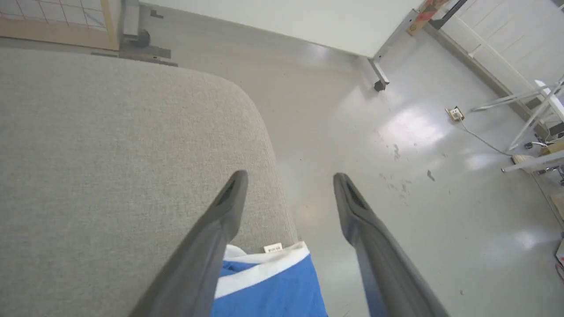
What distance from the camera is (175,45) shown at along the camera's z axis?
0.80 m

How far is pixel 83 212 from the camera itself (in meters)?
0.18

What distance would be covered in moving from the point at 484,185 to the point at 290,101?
1.18 meters

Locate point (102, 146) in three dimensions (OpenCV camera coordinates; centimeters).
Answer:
(-17.8, -1.0, 21.0)

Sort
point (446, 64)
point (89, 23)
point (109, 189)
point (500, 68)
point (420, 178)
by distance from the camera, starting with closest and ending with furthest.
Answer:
point (109, 189)
point (89, 23)
point (420, 178)
point (446, 64)
point (500, 68)

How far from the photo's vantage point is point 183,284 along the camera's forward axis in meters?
0.06

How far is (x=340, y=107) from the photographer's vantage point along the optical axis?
3.380ft

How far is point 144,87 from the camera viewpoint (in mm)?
270

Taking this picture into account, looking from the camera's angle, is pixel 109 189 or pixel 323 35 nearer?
pixel 109 189

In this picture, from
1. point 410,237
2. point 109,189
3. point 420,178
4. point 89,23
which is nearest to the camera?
point 109,189

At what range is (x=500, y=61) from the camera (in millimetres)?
2309

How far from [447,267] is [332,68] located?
1016 mm

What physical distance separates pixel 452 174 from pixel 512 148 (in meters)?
0.97

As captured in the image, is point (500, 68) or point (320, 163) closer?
point (320, 163)

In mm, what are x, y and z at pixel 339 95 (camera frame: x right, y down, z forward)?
(281, -304, 1073)

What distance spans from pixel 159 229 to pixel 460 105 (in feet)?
6.74

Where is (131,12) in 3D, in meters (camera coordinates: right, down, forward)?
(-0.520, -0.495, 0.722)

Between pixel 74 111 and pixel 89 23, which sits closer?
pixel 74 111

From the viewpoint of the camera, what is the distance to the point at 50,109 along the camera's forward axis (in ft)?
0.67

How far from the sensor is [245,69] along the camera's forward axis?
895 millimetres

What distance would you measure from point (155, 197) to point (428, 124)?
146.4cm

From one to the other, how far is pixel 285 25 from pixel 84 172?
987mm

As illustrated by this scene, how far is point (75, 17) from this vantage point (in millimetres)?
564
